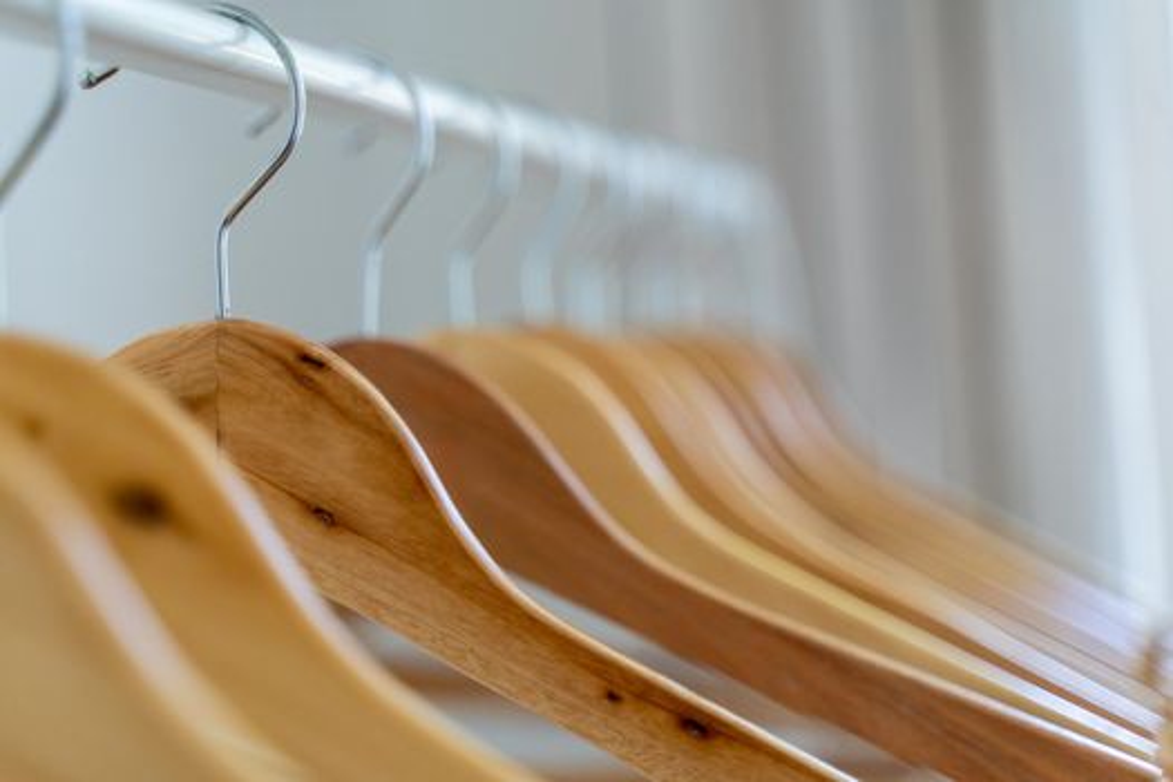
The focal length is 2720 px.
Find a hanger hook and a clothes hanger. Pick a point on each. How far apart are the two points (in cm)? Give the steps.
Hanger hook: at (396, 199), depth ≈ 85.8 cm
Clothes hanger: at (731, 481), depth ≈ 92.0 cm
Difference in the image plane ≈ 14.2 cm
Depth difference = 92.0 - 85.8 = 6.2 cm
Straight-line distance = √(difference in the image plane² + depth difference²) = √(14.2² + 6.2²) = 15.5 cm
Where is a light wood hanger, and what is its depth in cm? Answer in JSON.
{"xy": [800, 528], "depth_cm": 93.2}
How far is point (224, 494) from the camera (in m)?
0.565
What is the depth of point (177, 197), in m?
1.118
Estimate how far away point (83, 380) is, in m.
0.566
